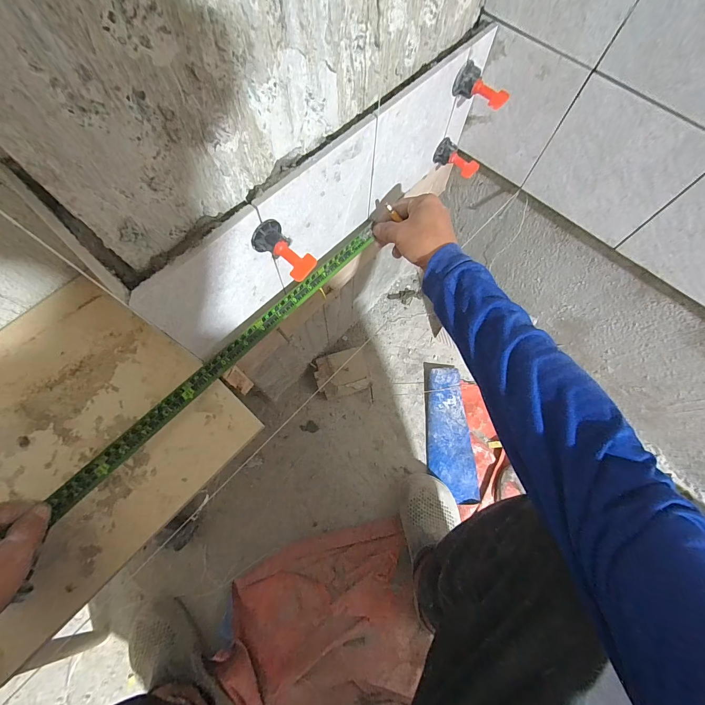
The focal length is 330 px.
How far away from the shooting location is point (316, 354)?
741 millimetres

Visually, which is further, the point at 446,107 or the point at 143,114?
the point at 446,107

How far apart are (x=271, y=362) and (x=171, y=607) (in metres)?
0.49

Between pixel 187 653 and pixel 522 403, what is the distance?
683 millimetres

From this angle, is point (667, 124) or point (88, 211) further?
point (667, 124)

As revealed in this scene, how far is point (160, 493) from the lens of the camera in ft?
1.08

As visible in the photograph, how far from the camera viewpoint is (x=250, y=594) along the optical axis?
2.030 ft

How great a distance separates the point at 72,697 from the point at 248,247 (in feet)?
2.79

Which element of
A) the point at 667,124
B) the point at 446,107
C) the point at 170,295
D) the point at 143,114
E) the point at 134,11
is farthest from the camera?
the point at 446,107

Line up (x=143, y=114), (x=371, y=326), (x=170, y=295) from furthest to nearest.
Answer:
(x=371, y=326) > (x=170, y=295) > (x=143, y=114)

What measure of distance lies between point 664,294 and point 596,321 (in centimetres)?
11.6

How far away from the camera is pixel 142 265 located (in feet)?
0.85

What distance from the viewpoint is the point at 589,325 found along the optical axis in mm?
593

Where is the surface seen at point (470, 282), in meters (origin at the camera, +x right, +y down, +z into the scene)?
(0.118, -0.070, 0.333)

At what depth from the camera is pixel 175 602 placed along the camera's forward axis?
2.047 ft

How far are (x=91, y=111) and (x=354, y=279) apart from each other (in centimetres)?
45.9

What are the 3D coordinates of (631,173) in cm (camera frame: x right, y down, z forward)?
(31.5, -20.2, 37.5)

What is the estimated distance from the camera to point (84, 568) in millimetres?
304

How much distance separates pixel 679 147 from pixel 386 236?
0.30 metres

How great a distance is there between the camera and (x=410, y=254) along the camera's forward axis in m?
0.38

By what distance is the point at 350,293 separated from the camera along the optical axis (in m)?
0.65

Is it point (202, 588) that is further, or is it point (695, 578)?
point (202, 588)

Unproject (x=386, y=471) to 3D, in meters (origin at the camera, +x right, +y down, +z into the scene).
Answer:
(0.073, 0.253, 0.706)
